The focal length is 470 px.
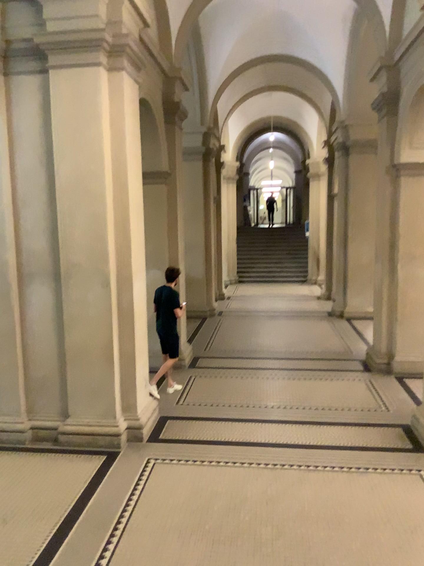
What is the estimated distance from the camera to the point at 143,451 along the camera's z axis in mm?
4902

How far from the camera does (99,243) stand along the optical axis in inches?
192

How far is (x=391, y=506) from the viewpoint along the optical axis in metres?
3.93

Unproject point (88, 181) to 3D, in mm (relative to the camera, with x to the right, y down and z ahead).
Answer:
(-1285, -1031, 4836)

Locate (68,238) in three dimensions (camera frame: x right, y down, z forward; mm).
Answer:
(-1490, -439, 4836)

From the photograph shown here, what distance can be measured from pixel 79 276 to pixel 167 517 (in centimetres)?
246

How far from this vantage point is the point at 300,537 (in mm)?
3545

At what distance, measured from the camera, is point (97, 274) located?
4.91m

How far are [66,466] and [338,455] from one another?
2.74 meters

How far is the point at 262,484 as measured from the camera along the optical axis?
429cm

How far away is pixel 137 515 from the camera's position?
3840 mm

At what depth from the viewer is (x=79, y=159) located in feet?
15.9

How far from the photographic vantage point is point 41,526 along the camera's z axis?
3.72m

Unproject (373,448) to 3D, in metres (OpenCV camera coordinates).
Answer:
(1.69, 1.76, 4.94)
